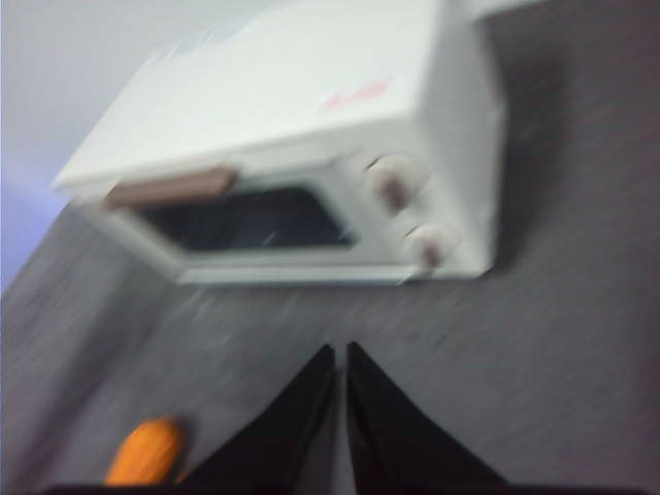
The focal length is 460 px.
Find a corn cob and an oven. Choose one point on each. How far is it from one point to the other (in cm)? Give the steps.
Corn cob: pixel (145, 452), depth ≈ 41.7 cm
Oven: pixel (300, 166), depth ≈ 31.9 cm
Difference across the image ≈ 28.0 cm
Depth difference = 41.7 - 31.9 = 9.8 cm
Total distance = √(difference across the image² + depth difference²) = √(28.0² + 9.8²) = 29.7 cm
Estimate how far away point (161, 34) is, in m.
0.734
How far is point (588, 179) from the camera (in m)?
0.417
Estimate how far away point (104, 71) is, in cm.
79.0
